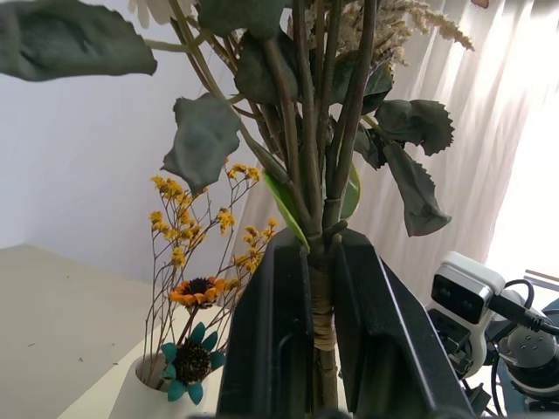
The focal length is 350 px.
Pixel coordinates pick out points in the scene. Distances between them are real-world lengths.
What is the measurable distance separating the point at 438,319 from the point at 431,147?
215mm

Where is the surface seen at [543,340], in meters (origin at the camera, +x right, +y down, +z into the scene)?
(0.252, 0.124, 0.325)

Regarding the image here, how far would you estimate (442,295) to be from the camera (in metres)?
0.278

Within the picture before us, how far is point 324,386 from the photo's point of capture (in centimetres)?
9.7

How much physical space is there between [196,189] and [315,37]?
48mm

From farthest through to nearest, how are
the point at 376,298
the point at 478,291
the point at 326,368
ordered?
the point at 478,291, the point at 326,368, the point at 376,298

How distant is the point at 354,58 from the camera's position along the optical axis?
91mm

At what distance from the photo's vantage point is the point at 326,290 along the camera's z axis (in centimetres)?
9.1

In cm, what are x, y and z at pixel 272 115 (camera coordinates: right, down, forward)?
(-0.2, -2.5, 9.1)

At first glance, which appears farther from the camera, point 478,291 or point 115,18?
point 478,291

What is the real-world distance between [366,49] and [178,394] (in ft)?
0.801

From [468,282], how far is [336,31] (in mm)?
246

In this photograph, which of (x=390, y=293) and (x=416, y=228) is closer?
(x=390, y=293)

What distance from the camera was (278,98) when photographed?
0.085 metres

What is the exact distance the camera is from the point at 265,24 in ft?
0.258

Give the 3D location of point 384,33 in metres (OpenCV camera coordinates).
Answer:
(0.029, -0.050, 0.096)

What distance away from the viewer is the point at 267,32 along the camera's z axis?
0.261 ft

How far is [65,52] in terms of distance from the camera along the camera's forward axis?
2.92 inches

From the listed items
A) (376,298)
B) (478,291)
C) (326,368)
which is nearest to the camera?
(376,298)

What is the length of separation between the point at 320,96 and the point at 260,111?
17mm

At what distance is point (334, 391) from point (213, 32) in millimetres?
102

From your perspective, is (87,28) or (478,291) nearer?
(87,28)

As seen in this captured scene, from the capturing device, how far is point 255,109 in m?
0.096
